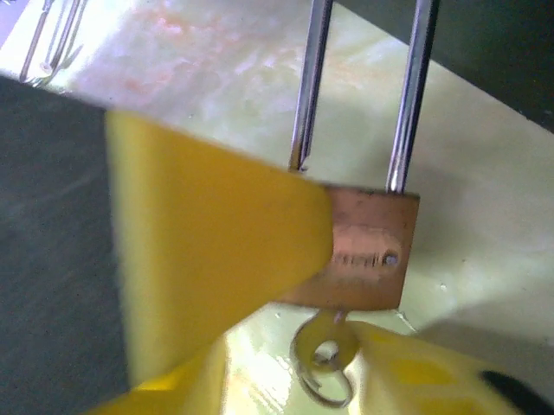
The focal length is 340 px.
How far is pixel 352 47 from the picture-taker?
134 mm

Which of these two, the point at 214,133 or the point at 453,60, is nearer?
the point at 453,60

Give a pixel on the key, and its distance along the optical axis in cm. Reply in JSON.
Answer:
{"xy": [325, 353], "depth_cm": 8.4}

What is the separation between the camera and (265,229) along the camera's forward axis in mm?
53

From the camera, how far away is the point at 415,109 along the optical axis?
70 millimetres

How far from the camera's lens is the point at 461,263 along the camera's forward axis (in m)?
0.091

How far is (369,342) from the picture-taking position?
0.077 meters

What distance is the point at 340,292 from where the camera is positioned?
70 millimetres

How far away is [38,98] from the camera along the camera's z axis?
1.54 inches

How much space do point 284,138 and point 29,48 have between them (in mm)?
387

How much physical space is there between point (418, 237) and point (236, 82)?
0.115 m

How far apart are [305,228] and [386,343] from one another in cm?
3.7

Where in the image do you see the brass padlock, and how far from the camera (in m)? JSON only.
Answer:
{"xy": [368, 246], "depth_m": 0.069}

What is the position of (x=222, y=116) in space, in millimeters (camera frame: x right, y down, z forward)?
(-28, -45, 164)

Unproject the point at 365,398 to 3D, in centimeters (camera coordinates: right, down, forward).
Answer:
(1.9, 4.1, 7.3)

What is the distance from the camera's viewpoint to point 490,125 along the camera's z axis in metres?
0.098

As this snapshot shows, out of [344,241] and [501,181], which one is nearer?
[344,241]

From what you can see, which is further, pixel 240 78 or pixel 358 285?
pixel 240 78

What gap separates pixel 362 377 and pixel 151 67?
0.706 ft
